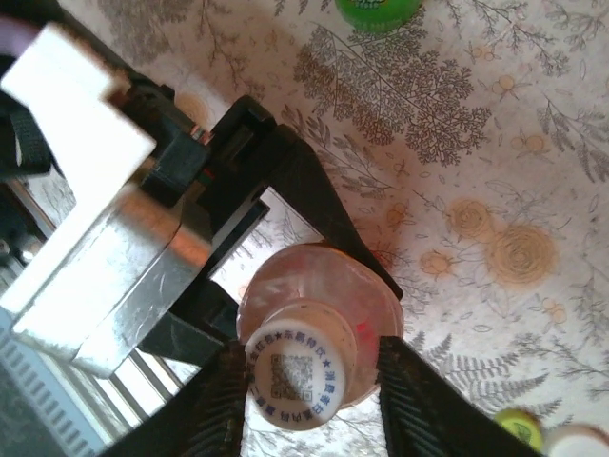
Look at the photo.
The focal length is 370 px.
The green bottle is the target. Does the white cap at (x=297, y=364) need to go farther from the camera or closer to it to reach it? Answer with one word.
Farther
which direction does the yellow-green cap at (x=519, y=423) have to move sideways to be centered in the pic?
Left
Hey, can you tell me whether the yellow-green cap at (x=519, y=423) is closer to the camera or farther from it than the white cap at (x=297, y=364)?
Farther
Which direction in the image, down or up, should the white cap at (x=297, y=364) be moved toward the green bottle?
Up
